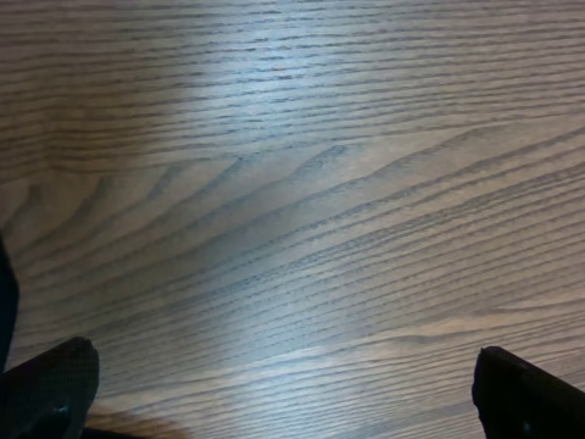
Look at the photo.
What distance is the spot at 564,122 from the camera at?
A: 68 mm
B: 232 mm
C: 125 mm
D: 36 mm
-> B
Please determine how far apart the spot at 435,385 and the spot at 460,122 are.
A: 55 mm
B: 176 mm
C: 98 mm
-> B
Calculate the distance from the spot at 273,372 to the spot at 564,122.
A: 104 mm
B: 227 mm
C: 47 mm
D: 497 mm
-> B
Report the depth value at the spot at 460,122.
A: 701 mm
B: 217 mm
C: 321 mm
D: 474 mm
-> B
How far is the spot at 329,315 from me, looking through this camera?
A: 497 mm
B: 234 mm
C: 2239 mm
D: 1055 mm
-> B
What's the distance to the spot at 434,389 from the camera position?
A: 461 mm
B: 272 mm
-> B
How far is the spot at 435,385 from where the picture was taken?
A: 271 mm
B: 595 mm
-> A
does the spot at 228,346 sit further than 500 mm away from the lens
A: Yes
B: No
-> B
